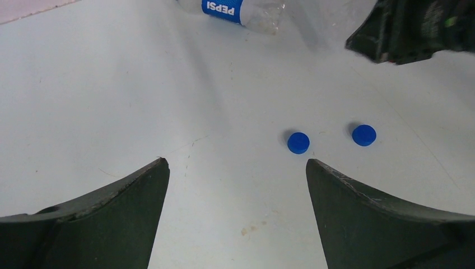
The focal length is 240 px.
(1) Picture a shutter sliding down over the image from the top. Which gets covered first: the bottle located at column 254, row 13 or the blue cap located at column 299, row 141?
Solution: The bottle
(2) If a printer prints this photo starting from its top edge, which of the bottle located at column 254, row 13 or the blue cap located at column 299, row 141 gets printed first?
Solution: The bottle
